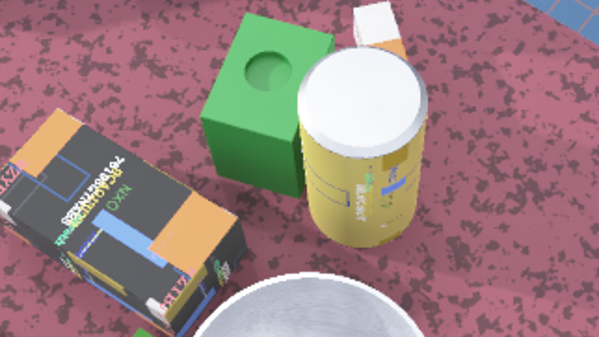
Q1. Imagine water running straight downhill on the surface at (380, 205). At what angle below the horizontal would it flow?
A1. 90 degrees.

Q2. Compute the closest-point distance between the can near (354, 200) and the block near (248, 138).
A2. 0.4 centimetres.

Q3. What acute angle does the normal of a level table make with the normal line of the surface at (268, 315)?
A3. 63 degrees.

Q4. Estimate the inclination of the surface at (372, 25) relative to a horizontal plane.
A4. 0 degrees.

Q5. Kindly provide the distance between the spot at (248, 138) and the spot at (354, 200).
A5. 7.4 centimetres.

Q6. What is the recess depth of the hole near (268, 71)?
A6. 0.6 centimetres.

